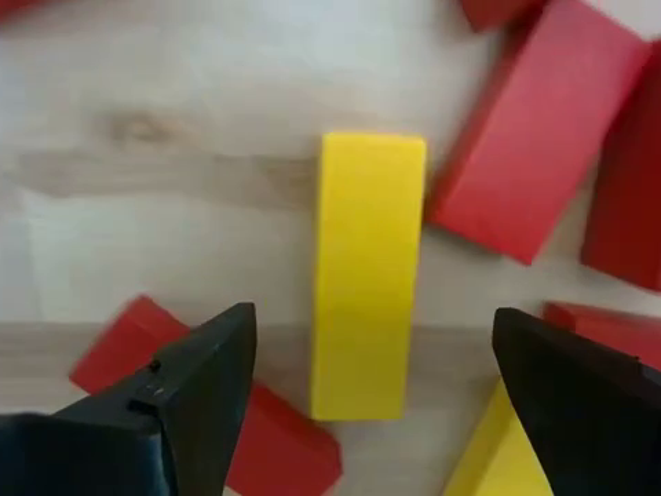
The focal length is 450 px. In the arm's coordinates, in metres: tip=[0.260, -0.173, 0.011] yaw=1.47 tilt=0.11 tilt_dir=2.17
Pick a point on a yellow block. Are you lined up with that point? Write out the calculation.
Yellow block: pixel (368, 269)
Going straight down, the gripper lands at: (375, 324)
Error right in the picture ≈ -0.001 m
Error up in the picture ≈ 0.014 m
Picture right, in the arm's axes = (cos(yaw), sin(yaw)) = (cos(1.47), sin(1.47)) = (0.101, 0.995)
Picture up, in the arm's axes = (-sin(yaw), cos(yaw)) = (-0.995, 0.101)
Move = error right · picture right + error up · picture up = -0.001 · (0.101, 0.995) + 0.014 · (-0.995, 0.101) = (-0.014, 0.000) m
Goal = tip + move = (0.260, -0.173) + (-0.014, 0.000) = (0.246, -0.173) m
Distance to move = √((-0.014)² + 0.000²) = 0.014 m
Lined up (within 0.02 m)? 0.014 < 0.02, so yes
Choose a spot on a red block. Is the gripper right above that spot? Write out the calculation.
Red block: pixel (534, 145)
Going straight down, the gripper lands at: (375, 324)
Error right in the picture ≈ 0.038 m
Error up in the picture ≈ 0.043 m
Picture right, in the arm's axes = (cos(yaw), sin(yaw)) = (cos(1.47), sin(1.47)) = (0.101, 0.995)
Picture up, in the arm's axes = (-sin(yaw), cos(yaw)) = (-0.995, 0.101)
Move = error right · picture right + error up · picture up = 0.038 · (0.101, 0.995) + 0.043 · (-0.995, 0.101) = (-0.039, 0.042) m
Goal = tip + move = (0.260, -0.173) + (-0.039, 0.042) = (0.221, -0.131) m
Distance to move = √((-0.039)² + 0.042²) = 0.057 m
Lined up (within 0.02 m)? 0.057 ≥ 0.02, so no
